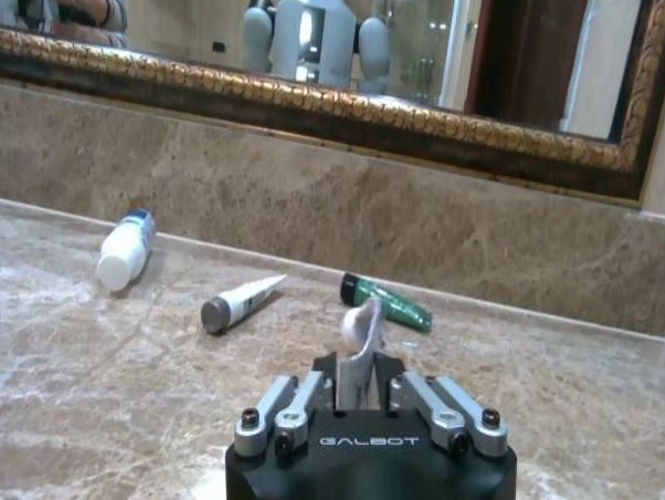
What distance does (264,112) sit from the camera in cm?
47.3

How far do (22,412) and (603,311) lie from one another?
1.984ft

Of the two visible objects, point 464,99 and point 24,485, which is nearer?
point 24,485

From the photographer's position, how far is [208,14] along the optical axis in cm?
274.2

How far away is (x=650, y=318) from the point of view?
471mm

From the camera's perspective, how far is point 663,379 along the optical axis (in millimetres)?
367

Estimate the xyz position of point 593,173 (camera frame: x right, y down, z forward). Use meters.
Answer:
(0.334, -0.074, 0.450)

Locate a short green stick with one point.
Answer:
(386, 301)

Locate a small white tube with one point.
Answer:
[361,332]

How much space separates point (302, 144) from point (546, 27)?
1.043 metres

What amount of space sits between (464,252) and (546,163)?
0.430 feet

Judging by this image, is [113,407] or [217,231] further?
[217,231]

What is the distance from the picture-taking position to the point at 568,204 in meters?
0.460

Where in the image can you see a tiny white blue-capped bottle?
(126, 249)

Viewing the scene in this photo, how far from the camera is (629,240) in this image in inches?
18.13

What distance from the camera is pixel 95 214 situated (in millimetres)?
515

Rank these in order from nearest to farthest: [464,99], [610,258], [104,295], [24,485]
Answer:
[24,485] < [104,295] < [610,258] < [464,99]

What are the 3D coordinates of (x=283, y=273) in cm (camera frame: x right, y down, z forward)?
(-6.2, 2.3, 45.6)

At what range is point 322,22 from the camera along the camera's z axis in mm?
1175

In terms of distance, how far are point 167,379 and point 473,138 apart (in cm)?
39.1
